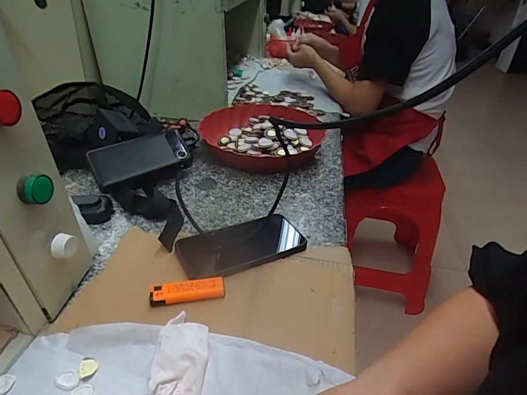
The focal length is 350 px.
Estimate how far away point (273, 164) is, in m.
0.691
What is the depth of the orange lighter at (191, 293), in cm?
38.7
